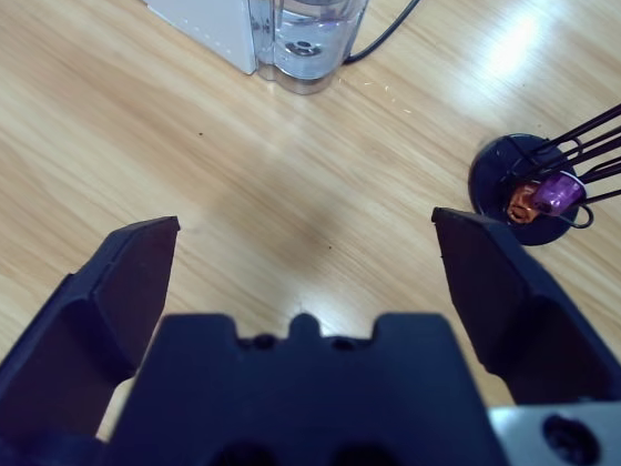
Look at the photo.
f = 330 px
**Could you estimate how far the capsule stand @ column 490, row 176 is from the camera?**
320 millimetres.

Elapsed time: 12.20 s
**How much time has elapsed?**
12.20 s

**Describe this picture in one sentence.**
A dark gripper is held over a light wood-grain surface, with a clear and white appliance at the top and a black wire stand holding shiny purple and orange-brown items on the right.

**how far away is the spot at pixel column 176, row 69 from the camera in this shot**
316 millimetres.

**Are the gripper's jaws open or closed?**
Open

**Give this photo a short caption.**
Gripper above a wooden tabletop

